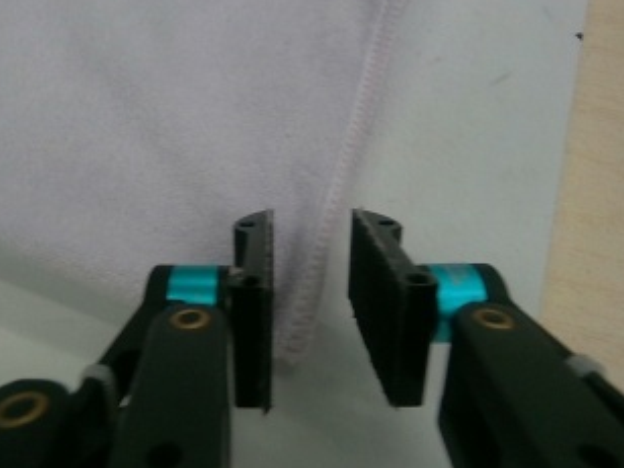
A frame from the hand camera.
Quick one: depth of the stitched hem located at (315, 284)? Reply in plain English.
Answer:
Estimated at 10.1 cm.
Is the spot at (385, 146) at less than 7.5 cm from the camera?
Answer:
no
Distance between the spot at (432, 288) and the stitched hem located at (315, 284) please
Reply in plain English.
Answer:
Somewhere around 3.4 cm.
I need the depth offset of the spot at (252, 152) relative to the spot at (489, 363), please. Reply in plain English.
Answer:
7.2 cm more distance.
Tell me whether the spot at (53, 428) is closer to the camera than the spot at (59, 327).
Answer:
yes
